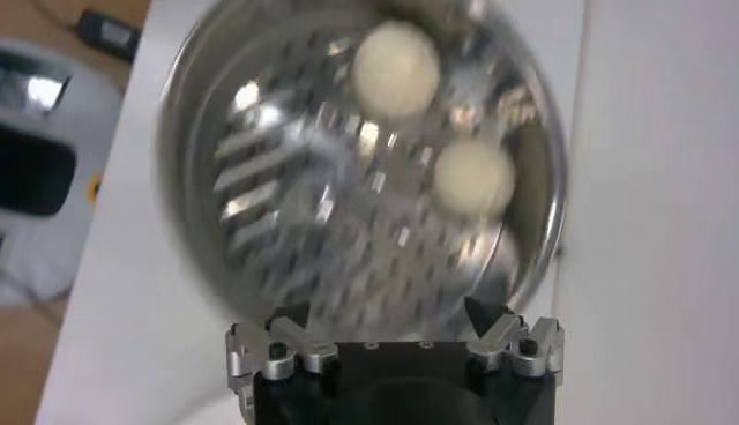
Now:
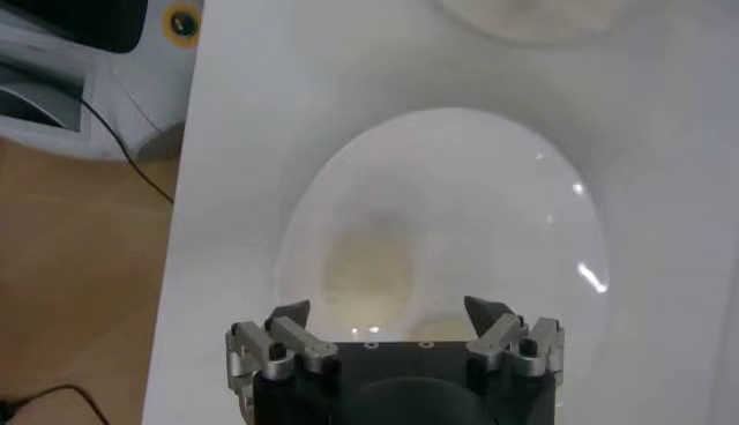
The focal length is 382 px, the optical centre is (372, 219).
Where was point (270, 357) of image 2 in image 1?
on the gripper
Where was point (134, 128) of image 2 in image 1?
[50, 281]
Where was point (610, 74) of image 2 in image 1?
hidden
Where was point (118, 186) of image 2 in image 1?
[37, 314]
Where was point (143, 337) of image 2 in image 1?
out of view
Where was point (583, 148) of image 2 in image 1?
hidden
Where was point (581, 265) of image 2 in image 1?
out of view
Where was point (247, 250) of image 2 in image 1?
out of view
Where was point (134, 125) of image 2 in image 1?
[51, 278]
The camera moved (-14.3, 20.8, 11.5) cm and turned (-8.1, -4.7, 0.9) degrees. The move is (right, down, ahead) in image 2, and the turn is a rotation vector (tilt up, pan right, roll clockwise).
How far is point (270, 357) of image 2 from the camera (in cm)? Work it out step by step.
In image 1: it moves with the camera, so can't triangulate
Depth by eye ~ 14.6 cm
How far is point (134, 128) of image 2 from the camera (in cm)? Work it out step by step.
In image 1: (50, 281)
Lens distortion: small
With the camera's turn undone = (50, 281) rotated by (8.1, 4.7, -0.9) degrees = (104, 229)
Parallax in y = 229 - 128 = 101 px
Pixels from centre = 229 - 219 = 10 px
Depth = (focal length * move down - pixels from centre * move ahead) / parallax = (382 * 20.8 - 10 * 11.5) / 101 = (7945.6 - 115) / 101 = 7830.6 / 101 = 77.5 cm
